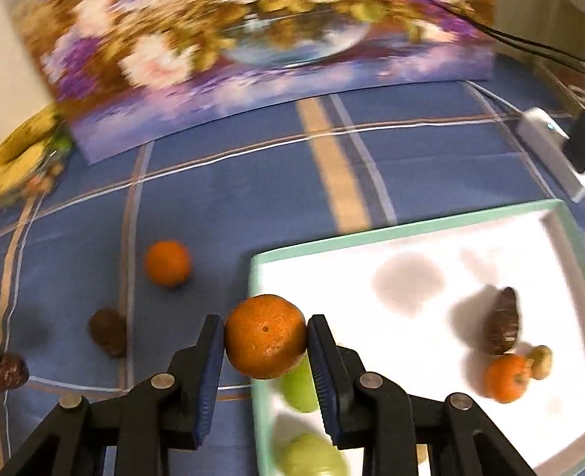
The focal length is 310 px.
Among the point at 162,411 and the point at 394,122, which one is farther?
the point at 394,122

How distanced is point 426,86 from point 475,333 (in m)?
0.301

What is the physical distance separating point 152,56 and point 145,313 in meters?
0.270

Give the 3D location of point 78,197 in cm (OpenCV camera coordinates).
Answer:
(-27.1, -5.4, 32.0)

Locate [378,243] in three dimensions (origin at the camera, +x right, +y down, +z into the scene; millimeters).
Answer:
(64, 4, 225)

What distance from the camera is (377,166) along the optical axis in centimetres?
27.2

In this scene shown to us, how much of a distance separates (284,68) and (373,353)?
30.0 centimetres

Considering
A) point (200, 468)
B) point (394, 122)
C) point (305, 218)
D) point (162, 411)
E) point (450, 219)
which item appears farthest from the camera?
point (394, 122)

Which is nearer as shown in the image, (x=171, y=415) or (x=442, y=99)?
(x=171, y=415)

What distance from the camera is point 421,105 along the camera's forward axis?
316mm

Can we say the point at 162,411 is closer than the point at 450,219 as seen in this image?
Yes

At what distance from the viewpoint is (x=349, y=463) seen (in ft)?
0.533

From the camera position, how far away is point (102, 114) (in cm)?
30.5

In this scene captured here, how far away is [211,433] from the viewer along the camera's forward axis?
0.603ft

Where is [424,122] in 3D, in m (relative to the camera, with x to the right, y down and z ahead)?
(0.148, -0.126, 0.301)

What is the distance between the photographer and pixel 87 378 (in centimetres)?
20.9

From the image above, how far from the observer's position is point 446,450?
0.058 meters

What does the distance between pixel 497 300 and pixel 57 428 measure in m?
0.260

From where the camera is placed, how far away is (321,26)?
0.911 ft

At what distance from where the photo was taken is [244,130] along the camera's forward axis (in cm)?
32.6

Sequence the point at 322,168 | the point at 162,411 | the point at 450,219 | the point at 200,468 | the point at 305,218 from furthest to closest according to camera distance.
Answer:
the point at 322,168, the point at 305,218, the point at 450,219, the point at 200,468, the point at 162,411

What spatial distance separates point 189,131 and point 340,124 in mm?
178

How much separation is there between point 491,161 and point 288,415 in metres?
0.302
